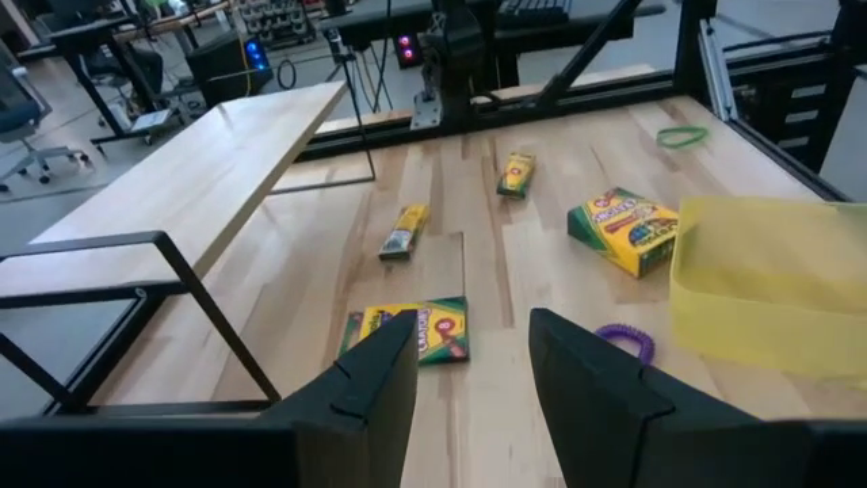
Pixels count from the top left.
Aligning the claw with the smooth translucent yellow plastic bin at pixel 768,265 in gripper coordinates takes 0.275 m right and 0.086 m down.
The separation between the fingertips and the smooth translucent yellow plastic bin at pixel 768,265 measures 0.383 m.
